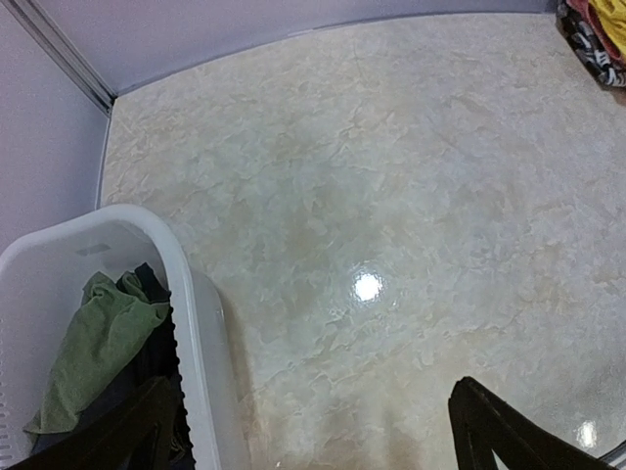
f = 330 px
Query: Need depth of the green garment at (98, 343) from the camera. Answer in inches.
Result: Depth: 8.8 in.
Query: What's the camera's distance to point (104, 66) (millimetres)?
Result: Looks like 464 mm.
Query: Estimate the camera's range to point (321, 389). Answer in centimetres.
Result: About 31.4 cm from the camera.
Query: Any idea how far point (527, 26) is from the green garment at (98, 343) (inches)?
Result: I'd say 30.3 in.
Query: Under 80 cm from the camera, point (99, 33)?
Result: Yes.
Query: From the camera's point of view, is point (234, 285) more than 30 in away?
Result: No.
